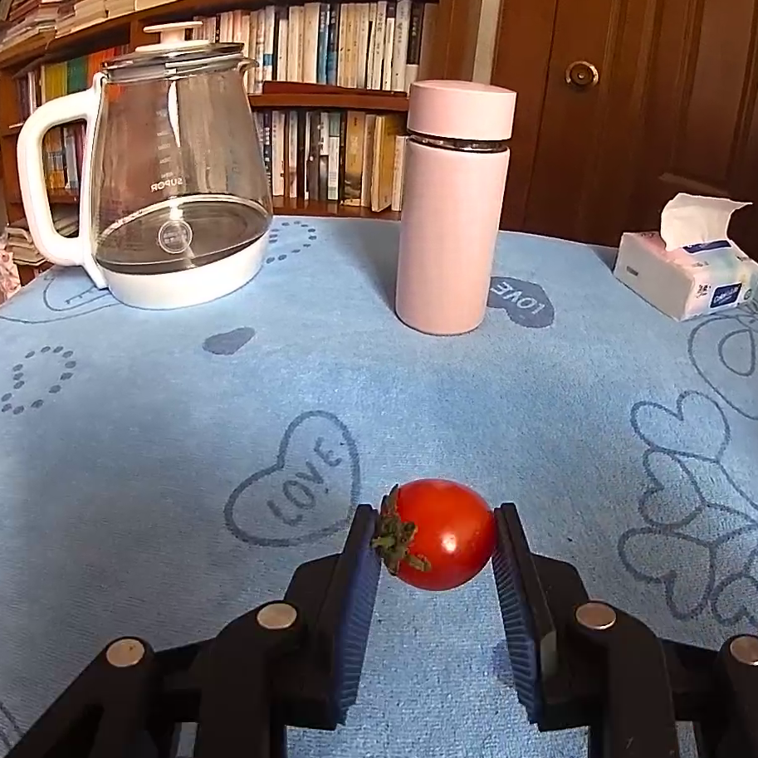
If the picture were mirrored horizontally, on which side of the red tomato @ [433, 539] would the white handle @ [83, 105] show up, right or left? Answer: right
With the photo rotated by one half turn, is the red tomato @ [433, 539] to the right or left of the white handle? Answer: left
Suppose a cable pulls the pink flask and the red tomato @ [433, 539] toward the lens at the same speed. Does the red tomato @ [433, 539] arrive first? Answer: yes
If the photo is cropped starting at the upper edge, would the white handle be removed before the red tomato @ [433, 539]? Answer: yes
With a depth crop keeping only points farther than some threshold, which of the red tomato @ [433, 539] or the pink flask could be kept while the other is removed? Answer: the pink flask
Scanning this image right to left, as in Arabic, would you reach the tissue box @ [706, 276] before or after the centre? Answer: before
